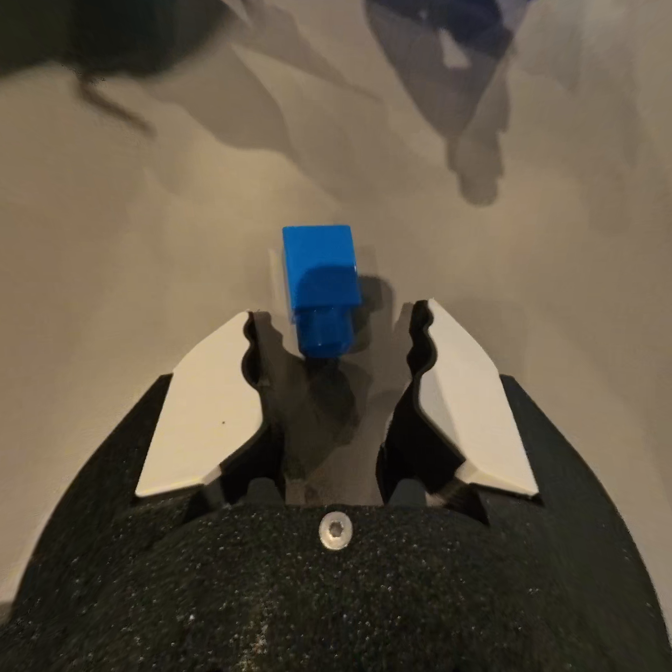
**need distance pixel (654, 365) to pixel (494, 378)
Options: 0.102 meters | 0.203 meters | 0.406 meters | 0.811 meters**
0.203 meters

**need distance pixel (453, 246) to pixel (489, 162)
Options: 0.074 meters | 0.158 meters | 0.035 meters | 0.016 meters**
0.074 meters

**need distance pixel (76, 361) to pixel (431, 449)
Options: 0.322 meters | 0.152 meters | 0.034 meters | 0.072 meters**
0.152 meters

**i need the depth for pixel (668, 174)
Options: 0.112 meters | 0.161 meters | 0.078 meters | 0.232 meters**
0.232 meters

